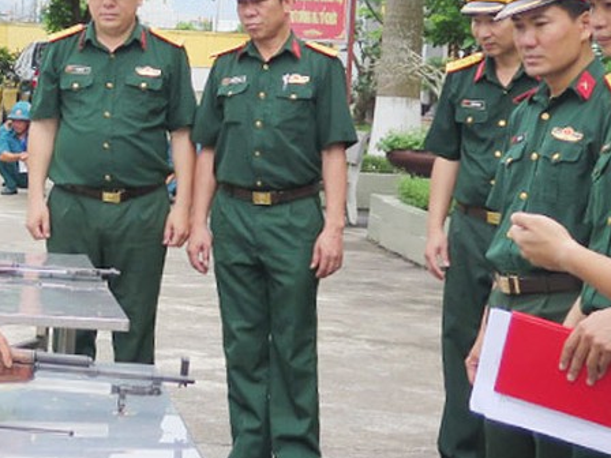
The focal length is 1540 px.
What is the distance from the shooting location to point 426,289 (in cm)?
1310

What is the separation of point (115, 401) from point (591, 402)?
44.7 inches

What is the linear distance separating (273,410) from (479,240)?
111 centimetres

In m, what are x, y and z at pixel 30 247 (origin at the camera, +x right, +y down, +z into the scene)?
(-2.47, 0.17, 13.76)

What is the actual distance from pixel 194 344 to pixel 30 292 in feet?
15.6

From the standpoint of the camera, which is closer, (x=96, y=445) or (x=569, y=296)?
(x=96, y=445)

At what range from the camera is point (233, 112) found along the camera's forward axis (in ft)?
21.4

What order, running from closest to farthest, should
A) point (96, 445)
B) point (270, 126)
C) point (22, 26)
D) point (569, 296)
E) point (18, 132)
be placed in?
point (96, 445), point (569, 296), point (270, 126), point (18, 132), point (22, 26)

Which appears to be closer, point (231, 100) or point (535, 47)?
point (535, 47)

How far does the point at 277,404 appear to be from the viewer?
21.1 feet

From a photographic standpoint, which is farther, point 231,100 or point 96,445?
point 231,100

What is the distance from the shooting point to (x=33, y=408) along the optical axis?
11.8 feet

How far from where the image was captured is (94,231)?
6.50 metres

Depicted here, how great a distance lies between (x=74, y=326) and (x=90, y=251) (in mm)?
2054

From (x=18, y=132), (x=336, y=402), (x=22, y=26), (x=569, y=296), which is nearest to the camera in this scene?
(x=569, y=296)

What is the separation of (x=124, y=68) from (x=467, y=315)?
1.80 meters

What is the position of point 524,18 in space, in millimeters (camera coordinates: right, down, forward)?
(716, -691, 5105)

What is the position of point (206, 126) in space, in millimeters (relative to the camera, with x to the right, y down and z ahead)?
(-427, -445, 6640)

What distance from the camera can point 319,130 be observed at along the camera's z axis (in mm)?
6499

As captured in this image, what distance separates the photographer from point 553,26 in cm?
502

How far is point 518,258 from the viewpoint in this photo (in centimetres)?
471

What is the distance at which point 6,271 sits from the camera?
5549 mm

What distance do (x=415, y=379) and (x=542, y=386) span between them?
5434 mm
